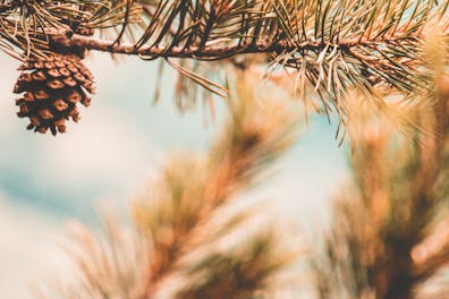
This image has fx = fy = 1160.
Could you tell me the width of the hanging pine cone at pixel 53,91? Reply in plain English.
Answer: The span of the hanging pine cone at pixel 53,91 from edge to edge is 4.2 centimeters.
I want to know how far the hanging pine cone at pixel 53,91 is from the camera. Reply in plain English.
Answer: Measured from the camera, the hanging pine cone at pixel 53,91 is 56.2 centimeters away.
